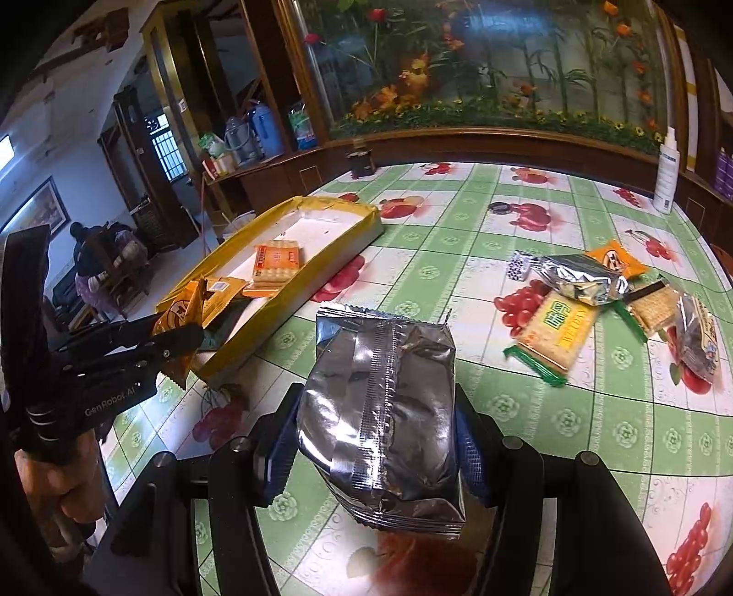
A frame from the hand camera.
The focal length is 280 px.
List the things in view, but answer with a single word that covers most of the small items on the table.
Snacks
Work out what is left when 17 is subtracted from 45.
28
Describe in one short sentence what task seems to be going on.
Someone is using hand-held grippers to sort packaged snacks on a table.
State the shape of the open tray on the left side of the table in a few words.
Long and rectangular
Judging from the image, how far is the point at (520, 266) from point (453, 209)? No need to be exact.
around 18 cm
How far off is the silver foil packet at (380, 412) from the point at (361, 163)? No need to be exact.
around 61 cm
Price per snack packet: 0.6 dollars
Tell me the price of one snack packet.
0.6 dollars
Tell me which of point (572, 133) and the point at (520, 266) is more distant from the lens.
point (572, 133)
